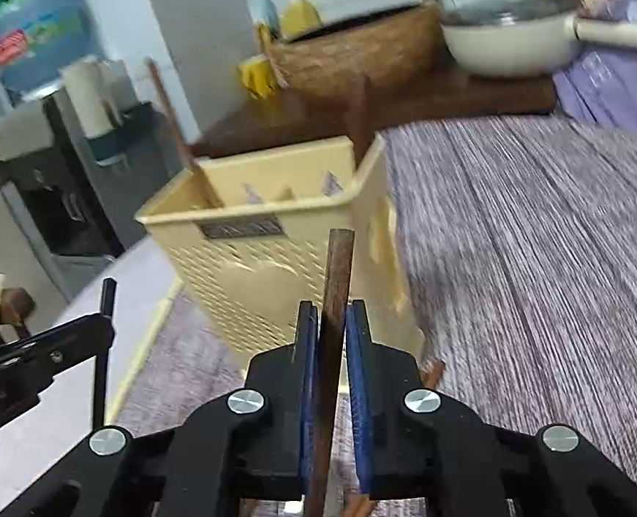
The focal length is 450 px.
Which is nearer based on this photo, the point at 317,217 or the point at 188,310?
the point at 317,217

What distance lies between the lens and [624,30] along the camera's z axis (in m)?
0.504

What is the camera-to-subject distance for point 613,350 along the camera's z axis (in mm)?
245

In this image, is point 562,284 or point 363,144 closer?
point 363,144

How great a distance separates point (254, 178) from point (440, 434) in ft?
0.810

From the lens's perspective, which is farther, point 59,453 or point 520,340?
point 59,453

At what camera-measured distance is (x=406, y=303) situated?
0.928 feet

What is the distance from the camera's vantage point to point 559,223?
363mm

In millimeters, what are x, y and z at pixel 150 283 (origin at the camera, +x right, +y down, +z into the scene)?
(-198, 34, 509)

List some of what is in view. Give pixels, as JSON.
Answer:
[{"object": "brown chopstick", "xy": [334, 266]}]

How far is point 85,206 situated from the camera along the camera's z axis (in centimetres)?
95.5

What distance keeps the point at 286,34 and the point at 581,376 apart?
1.158 metres

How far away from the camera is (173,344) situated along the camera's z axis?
40.5cm

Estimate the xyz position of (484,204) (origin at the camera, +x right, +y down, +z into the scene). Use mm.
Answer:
(167, -51, 430)

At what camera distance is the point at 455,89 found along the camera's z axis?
75.2cm

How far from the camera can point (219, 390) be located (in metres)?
0.341

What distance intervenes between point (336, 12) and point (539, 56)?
2.228ft

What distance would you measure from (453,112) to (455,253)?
0.430 meters
